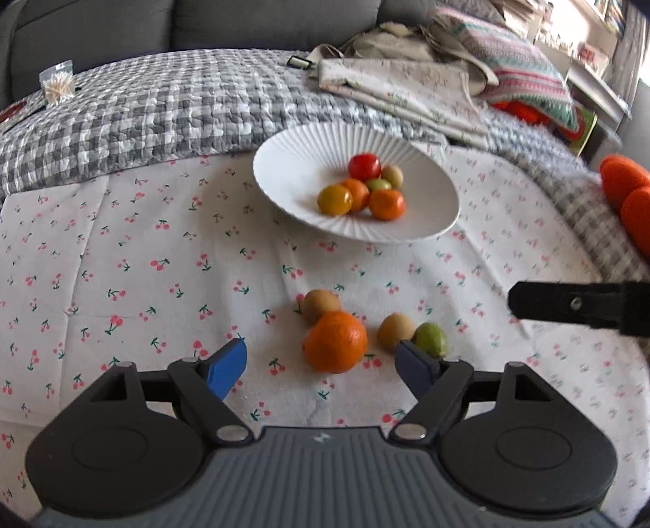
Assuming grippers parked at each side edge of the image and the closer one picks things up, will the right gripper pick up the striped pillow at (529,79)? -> Yes
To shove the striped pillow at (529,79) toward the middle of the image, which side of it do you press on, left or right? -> Right
